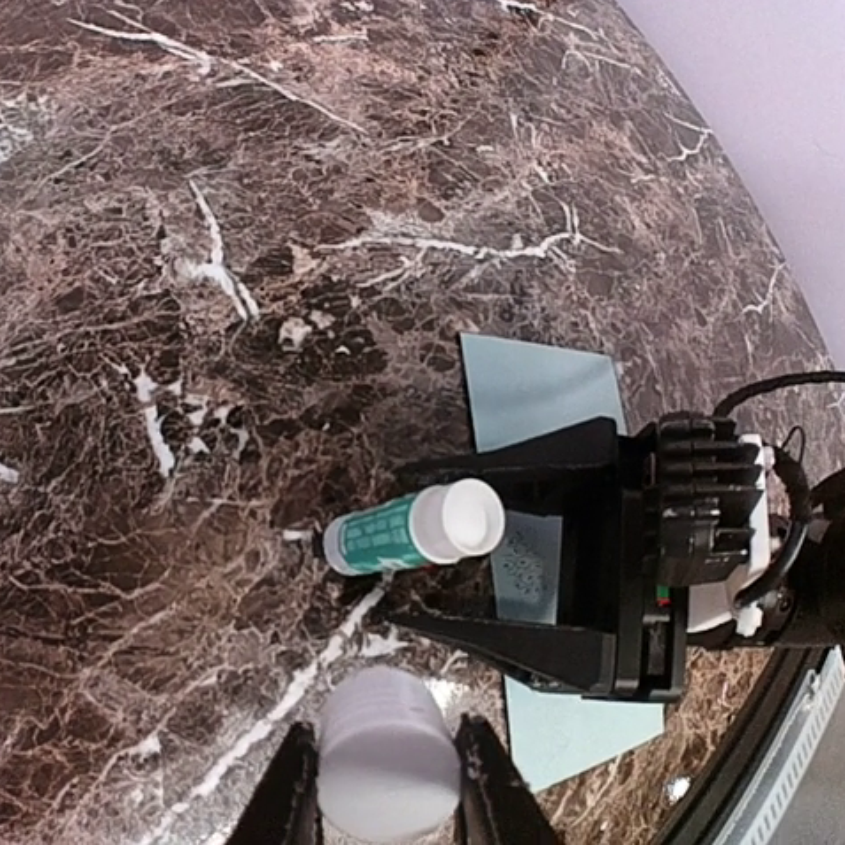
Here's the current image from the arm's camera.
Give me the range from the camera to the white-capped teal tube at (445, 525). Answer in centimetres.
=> 16.4 cm
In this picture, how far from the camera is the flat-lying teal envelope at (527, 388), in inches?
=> 11.8 in
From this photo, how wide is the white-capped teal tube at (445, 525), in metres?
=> 0.021 m
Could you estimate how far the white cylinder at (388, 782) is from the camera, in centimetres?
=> 7.9 cm
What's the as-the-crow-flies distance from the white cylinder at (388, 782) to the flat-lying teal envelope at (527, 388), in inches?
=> 9.5 in
